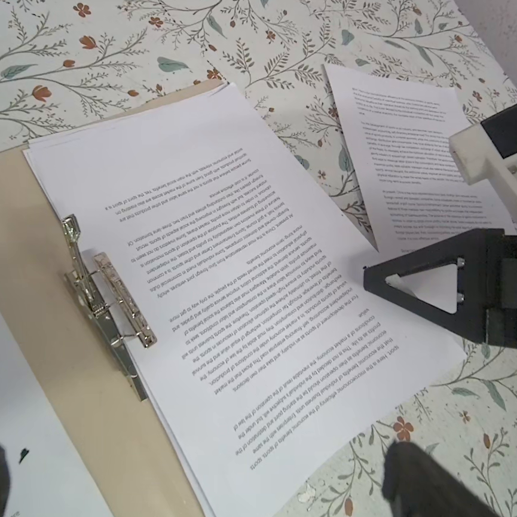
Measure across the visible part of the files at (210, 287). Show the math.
Physical size: about 32.0 cm
Edge pixels: (75, 129), (344, 445)
Apparent size = sqrt((344 - 75)^2 + (445 - 129)^2) = 415 px
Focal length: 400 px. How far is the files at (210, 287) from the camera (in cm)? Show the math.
Depth = focal length * physical size / apparent size = 400 * 32.0 / 415 = 30.8 cm
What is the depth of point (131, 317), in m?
0.268
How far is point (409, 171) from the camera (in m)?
0.454
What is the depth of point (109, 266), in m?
0.277
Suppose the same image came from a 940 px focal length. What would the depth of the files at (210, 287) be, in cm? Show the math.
Depth = focal length * physical size / apparent size = 940 * 32.0 / 415 = 72.5 cm
